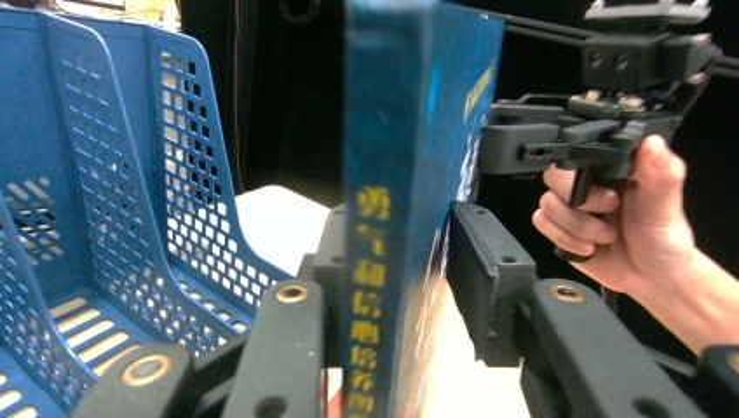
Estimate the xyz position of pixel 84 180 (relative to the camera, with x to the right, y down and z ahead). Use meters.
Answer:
(-0.255, -0.025, 0.336)

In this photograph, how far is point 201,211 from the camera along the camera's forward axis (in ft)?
1.38

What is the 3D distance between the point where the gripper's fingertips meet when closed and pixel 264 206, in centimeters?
57.8

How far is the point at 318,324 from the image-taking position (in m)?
0.06

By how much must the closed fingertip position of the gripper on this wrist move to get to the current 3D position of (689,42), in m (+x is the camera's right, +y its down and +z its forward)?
(0.164, -0.097, 0.091)

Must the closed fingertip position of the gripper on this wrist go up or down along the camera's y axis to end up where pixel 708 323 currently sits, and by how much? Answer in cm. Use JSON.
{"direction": "down", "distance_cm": 7.1}

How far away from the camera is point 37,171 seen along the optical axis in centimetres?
32.2

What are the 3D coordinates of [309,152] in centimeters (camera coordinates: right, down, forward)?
(-26.9, -25.7, 172.9)

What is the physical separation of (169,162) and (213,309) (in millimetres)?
167

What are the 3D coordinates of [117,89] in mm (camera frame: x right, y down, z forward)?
(-182, -87, 272)

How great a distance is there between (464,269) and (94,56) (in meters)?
0.31

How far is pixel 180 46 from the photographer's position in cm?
34.4

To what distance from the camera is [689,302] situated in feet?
0.84

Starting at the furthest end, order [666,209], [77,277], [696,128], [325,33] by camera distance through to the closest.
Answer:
1. [325,33]
2. [696,128]
3. [77,277]
4. [666,209]

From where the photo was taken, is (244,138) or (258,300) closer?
(258,300)

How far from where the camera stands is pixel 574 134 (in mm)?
189

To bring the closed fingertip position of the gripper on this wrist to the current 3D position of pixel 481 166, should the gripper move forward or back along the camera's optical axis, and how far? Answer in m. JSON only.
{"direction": "forward", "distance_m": 0.082}

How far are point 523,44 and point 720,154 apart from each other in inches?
22.38

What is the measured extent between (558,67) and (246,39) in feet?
3.71

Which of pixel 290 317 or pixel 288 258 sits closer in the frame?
pixel 290 317

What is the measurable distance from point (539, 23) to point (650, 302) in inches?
38.39

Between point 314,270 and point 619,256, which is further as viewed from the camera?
point 619,256

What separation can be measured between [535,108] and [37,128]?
0.39 m

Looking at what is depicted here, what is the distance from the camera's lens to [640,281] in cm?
26.6

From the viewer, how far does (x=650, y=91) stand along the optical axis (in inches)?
8.72

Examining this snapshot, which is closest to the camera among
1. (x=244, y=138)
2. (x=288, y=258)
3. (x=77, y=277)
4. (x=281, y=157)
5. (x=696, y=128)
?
(x=77, y=277)

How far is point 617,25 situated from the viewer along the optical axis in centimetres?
24.0
